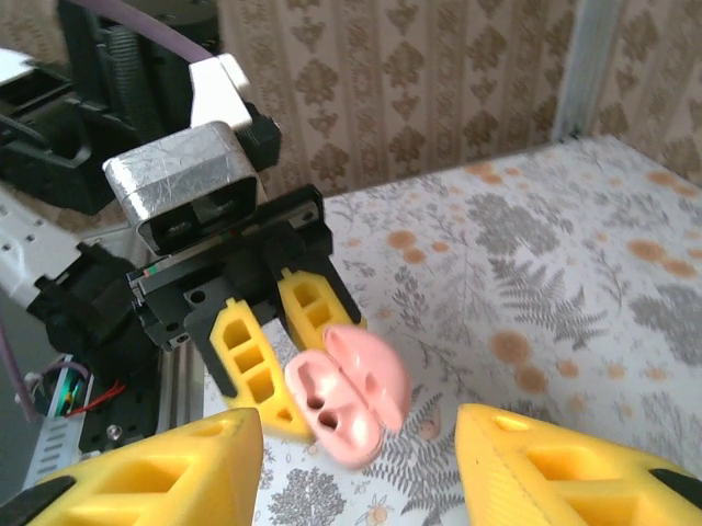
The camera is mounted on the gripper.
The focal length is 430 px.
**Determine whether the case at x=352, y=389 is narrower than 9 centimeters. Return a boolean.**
true

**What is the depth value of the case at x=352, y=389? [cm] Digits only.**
16.1

